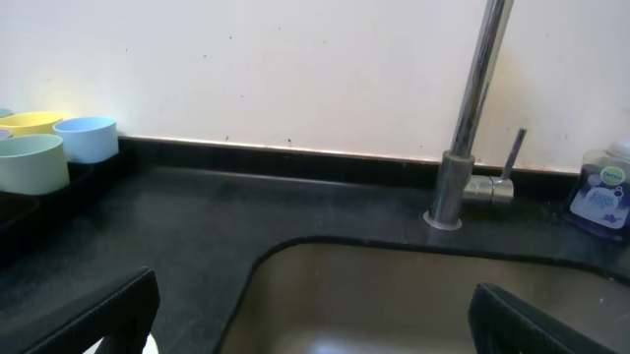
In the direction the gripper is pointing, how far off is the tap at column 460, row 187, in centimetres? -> Around 26.8 centimetres forward.
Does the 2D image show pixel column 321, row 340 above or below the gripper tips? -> In the 2D image, pixel column 321, row 340 is below the gripper tips.
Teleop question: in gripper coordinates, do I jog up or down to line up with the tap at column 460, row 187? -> For pointing at the tap at column 460, row 187, the required vertical shift in the gripper's frame is down.
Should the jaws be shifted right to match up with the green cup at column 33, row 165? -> no
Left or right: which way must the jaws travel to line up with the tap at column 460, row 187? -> Right for the tap at column 460, row 187.
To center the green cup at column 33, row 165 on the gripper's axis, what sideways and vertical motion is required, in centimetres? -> The gripper should go 32.7 centimetres left and 8.3 centimetres down.
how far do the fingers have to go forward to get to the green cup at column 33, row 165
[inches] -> 10.1 inches in the pointing direction.
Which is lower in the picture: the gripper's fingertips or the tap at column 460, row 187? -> The gripper's fingertips are lower in the picture.
